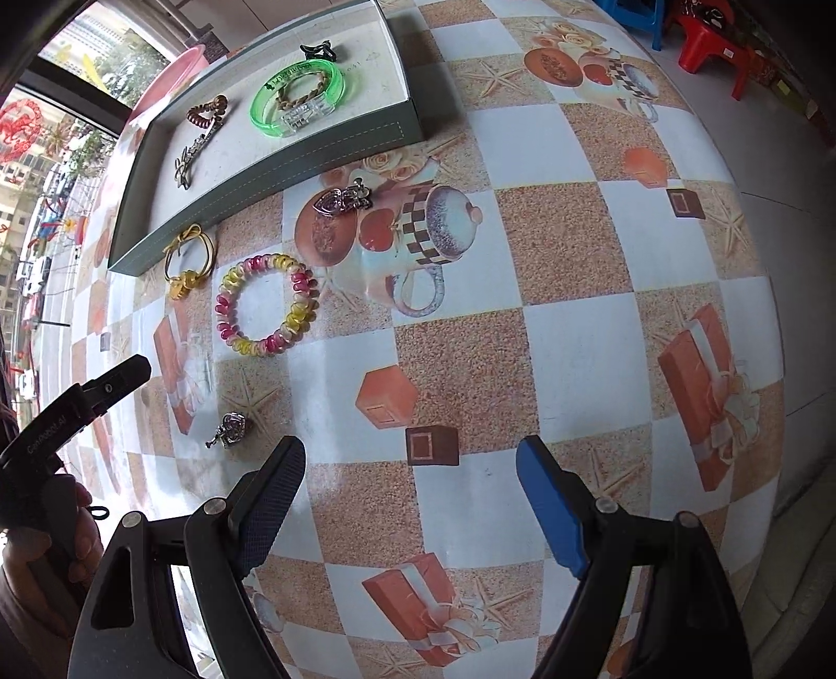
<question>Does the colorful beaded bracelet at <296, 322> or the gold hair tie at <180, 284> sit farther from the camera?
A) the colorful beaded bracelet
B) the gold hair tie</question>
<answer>B) the gold hair tie</answer>
